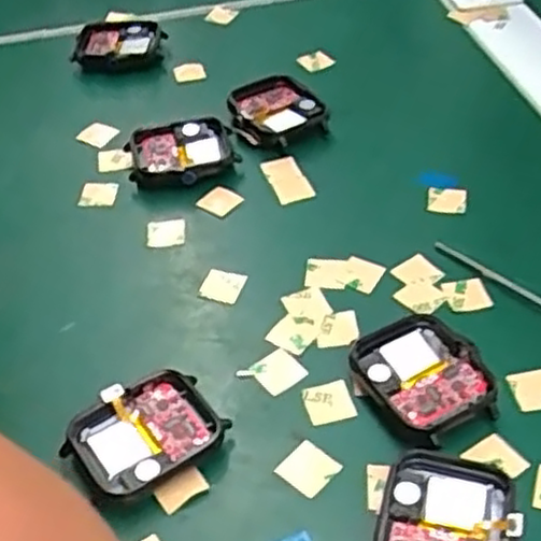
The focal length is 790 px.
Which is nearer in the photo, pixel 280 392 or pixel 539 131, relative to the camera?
pixel 280 392

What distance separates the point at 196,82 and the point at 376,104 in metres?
0.10

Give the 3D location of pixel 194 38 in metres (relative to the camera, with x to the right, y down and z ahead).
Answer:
(-0.042, -0.128, 0.442)

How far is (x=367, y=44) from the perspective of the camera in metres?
0.43

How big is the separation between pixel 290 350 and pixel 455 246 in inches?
3.21

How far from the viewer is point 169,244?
327mm

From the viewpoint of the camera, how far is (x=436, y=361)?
26.8 centimetres

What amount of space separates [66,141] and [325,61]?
0.459ft

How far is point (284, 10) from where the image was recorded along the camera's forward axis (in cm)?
46.7

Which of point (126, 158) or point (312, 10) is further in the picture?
point (312, 10)

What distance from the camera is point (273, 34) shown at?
443mm

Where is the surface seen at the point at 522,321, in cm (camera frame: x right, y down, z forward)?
(9.1, 1.8, 28.6)

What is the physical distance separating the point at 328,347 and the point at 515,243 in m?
0.09

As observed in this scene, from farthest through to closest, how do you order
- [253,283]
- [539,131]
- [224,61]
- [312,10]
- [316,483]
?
[312,10] → [224,61] → [539,131] → [253,283] → [316,483]

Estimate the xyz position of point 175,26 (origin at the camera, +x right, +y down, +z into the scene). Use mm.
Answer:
(-52, -135, 444)

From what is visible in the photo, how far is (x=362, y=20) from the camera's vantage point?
45.3 centimetres

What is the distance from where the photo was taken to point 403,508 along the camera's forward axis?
22.8 cm

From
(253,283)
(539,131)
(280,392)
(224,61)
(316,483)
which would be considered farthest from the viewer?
(224,61)

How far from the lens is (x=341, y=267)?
0.31 metres

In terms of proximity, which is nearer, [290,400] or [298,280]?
[290,400]

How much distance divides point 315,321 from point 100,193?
0.393 ft

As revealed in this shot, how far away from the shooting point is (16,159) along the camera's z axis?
37.2 cm

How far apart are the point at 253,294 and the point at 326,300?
0.03 metres
